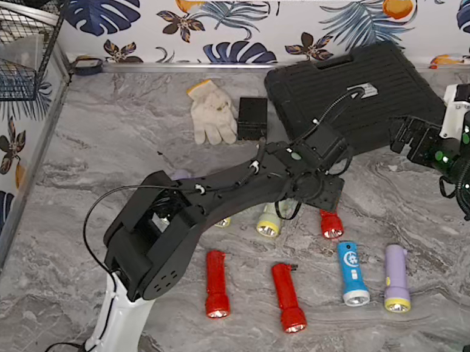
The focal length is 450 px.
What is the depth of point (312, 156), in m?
0.73
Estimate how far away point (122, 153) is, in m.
1.07
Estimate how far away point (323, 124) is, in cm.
74.2
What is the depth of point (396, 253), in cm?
88.9
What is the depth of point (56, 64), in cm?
121.9
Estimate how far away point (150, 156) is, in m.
1.07
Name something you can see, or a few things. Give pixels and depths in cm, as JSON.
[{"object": "small black box", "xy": [252, 123], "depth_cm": 106.7}, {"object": "purple flashlight", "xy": [397, 300], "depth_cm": 82.2}, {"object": "blue flashlight", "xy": [356, 290], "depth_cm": 83.5}, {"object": "white work glove", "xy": [214, 118], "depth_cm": 112.5}]
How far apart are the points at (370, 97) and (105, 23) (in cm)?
70.1
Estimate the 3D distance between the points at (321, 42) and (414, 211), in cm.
50.7
